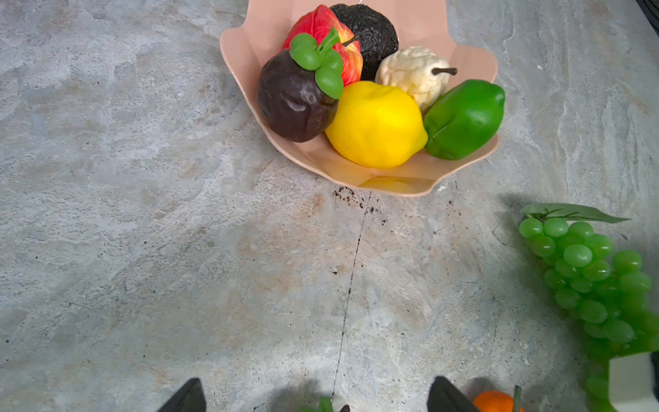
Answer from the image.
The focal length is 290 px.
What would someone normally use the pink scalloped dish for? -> Holding or serving food
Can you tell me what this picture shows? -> A scalloped pink bowl of artificial-looking fruits and vegetables sits on a mottled grey surface, with a bunch of green grapes off to the right and two dark gripper tips at the bottom edge.
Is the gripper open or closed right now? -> Open
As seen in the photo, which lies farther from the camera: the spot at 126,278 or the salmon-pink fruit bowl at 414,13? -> salmon-pink fruit bowl at 414,13
